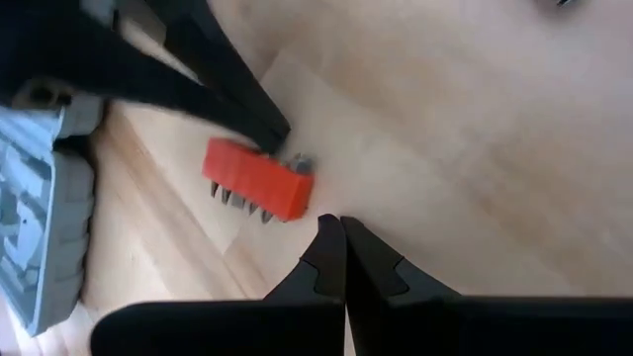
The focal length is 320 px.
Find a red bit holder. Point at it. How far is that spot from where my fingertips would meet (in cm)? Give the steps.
Where the fingertips would meet: at (345, 233), depth: about 10.9 cm
Red bit holder: at (247, 173), depth: about 12.2 cm
Ahead = object depth - fingertip depth = 12.2 - 10.9 = 1.3 cm
Right of the fingertips: about -3.6 cm
Down from the fingertips: about -2.1 cm
Straight-line distance = sqrt(ahead^2 + right^2 + down^2) = sqrt(1.3^2 + (-3.6)^2 + (-2.1)^2) = 4.4 cm
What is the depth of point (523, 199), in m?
0.08
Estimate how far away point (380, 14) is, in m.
0.10
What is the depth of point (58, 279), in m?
0.20
